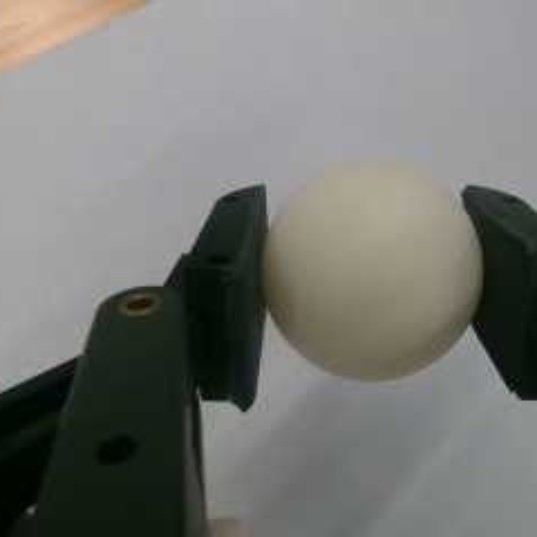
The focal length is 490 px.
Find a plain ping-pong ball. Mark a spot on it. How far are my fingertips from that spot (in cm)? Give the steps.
Where the fingertips would meet: pixel (354, 247), depth: about 10.8 cm
Plain ping-pong ball: pixel (370, 269), depth: about 9.1 cm
Forward = object depth - fingertip depth = 9.1 - 10.8 = -1.7 cm
Right of the fingertips: about 0.2 cm
Down from the fingertips: about 0.5 cm
Straight-line distance = sqrt(forward^2 + right^2 + down^2) = sqrt((-1.7)^2 + 0.2^2 + 0.5^2) = 1.8 cm
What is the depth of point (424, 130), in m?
0.21
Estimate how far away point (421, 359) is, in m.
0.10
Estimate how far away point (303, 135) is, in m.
0.21
